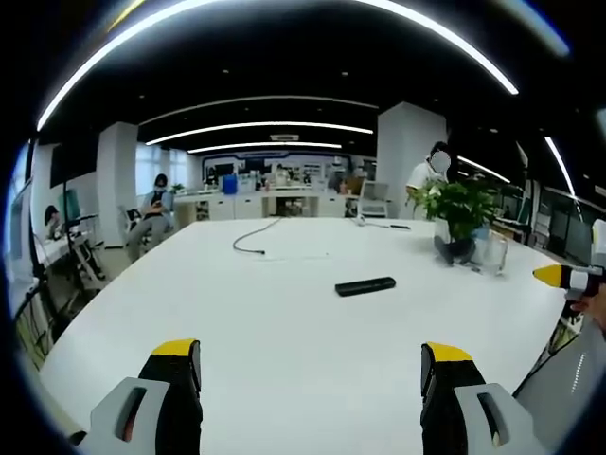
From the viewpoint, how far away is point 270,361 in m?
0.246

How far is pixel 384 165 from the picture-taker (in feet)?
9.821

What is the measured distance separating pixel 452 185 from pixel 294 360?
30.94 inches

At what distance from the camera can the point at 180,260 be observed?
55.1 centimetres

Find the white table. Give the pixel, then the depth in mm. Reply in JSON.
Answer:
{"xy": [284, 322], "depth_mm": 331}

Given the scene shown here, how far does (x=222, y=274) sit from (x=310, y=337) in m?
0.309

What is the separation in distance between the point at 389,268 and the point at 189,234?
0.867 meters

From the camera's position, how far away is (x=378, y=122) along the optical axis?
3031 millimetres

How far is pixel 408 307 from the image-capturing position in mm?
367

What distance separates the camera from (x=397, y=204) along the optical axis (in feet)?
8.870

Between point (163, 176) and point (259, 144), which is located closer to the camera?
point (163, 176)

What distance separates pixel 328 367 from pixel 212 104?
3673 mm

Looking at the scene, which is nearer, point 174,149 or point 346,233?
point 346,233

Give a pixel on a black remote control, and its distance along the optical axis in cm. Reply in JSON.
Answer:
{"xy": [365, 285], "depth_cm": 43.7}

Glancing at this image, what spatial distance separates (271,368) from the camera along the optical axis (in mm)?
234

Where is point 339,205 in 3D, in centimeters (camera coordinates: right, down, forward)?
(36.0, -50.6, 269.9)

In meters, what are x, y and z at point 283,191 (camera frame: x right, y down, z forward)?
(-0.402, -0.683, 2.649)

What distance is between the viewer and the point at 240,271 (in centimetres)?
50.8

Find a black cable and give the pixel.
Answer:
(245,250)

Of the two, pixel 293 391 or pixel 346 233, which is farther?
pixel 346 233
